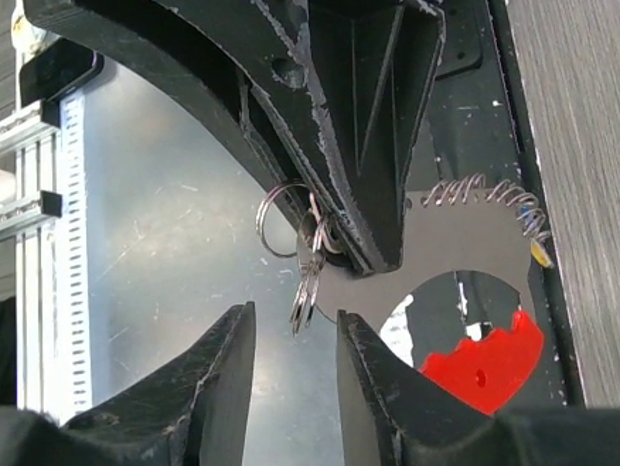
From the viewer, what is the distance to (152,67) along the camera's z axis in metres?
0.14

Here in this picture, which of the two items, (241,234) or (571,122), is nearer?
(571,122)

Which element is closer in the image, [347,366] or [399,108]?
[347,366]

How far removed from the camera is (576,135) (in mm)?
400

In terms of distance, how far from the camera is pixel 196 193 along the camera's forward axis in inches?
21.88

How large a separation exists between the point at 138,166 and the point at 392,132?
0.48 m

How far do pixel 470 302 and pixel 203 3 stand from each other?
0.35 meters

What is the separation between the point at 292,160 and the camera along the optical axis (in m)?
0.15

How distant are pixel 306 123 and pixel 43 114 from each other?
0.62 meters

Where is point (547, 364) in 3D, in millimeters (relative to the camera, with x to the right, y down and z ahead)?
(165, 92, 382)

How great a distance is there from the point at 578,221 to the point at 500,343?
21.0 centimetres

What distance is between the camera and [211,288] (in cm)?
52.7

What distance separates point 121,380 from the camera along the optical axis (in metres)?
0.56

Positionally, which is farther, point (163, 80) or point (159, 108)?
point (159, 108)

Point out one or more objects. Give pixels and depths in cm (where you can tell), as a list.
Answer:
- ring (285, 220)
- red plastic disc (486, 361): 21.1 cm

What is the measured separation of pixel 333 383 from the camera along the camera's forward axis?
0.46 meters

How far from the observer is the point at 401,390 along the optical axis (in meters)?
0.09

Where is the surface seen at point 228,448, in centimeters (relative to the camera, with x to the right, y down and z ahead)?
(-1.5, 3.9, 10.0)
